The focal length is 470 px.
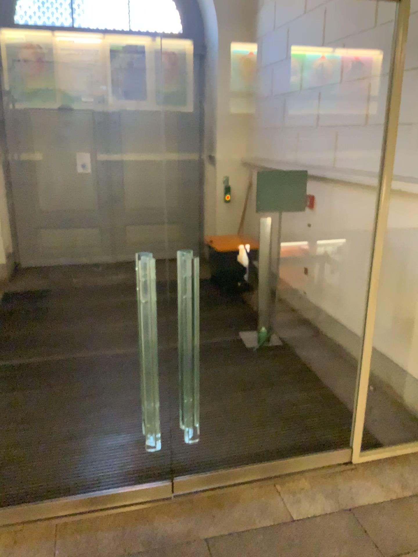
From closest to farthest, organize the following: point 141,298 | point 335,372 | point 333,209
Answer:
point 141,298 → point 335,372 → point 333,209

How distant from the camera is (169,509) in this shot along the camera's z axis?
9.18 ft

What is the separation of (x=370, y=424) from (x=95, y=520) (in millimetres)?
2112

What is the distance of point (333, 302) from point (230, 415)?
179 cm

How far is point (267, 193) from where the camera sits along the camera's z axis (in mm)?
4637

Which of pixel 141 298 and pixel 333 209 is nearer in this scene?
pixel 141 298

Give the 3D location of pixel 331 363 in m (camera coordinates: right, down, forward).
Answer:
(1.19, 0.88, 4.54)

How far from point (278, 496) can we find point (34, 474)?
158 cm

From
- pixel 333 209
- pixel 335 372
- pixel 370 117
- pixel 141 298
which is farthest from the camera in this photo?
pixel 333 209

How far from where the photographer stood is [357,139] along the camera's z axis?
14.0 ft

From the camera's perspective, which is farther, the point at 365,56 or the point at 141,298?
the point at 365,56

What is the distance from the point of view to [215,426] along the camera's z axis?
11.7ft

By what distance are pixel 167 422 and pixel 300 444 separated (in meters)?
1.13

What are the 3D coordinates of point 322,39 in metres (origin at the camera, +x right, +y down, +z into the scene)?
(1.16, -2.37, 4.75)

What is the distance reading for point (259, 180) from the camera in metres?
4.70

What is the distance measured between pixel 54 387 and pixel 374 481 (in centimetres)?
269

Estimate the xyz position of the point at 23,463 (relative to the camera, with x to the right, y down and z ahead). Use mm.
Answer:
(-1243, 1291, 3154)

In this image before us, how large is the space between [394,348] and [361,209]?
1276mm

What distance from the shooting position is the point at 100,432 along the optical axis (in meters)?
3.50

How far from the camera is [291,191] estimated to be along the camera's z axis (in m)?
4.56

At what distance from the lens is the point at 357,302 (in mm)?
4477

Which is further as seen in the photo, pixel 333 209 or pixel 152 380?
pixel 333 209

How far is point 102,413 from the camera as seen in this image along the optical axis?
12.3ft
